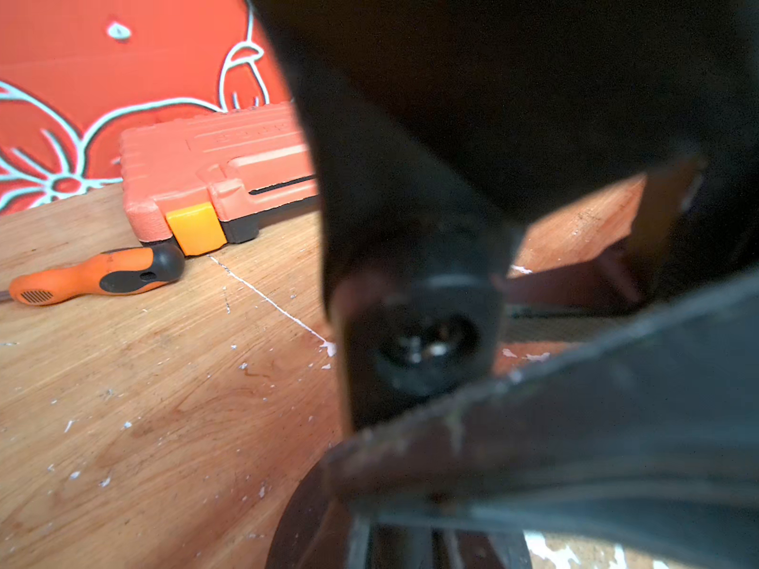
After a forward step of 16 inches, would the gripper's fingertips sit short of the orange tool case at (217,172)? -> no
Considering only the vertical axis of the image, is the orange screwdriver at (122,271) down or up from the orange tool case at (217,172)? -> down
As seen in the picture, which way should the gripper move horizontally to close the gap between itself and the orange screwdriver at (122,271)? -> left
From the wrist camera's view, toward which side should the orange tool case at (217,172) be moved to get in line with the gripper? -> right
